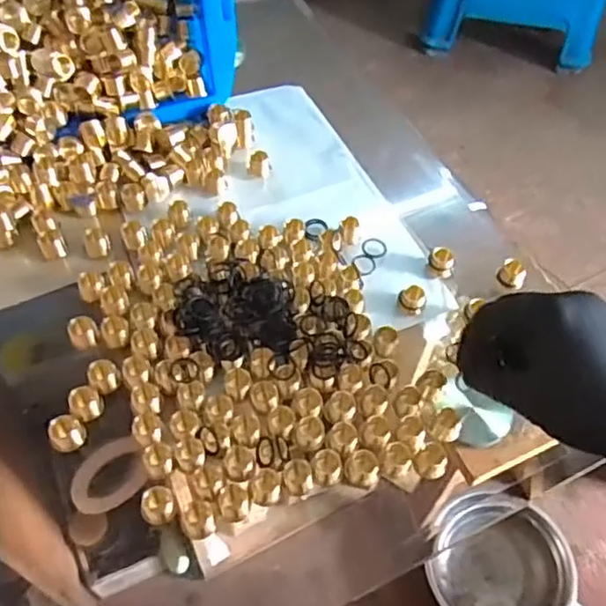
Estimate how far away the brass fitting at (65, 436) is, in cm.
41.0
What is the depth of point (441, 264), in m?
0.499
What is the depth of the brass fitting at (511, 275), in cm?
50.2
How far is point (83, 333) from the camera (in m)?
0.444
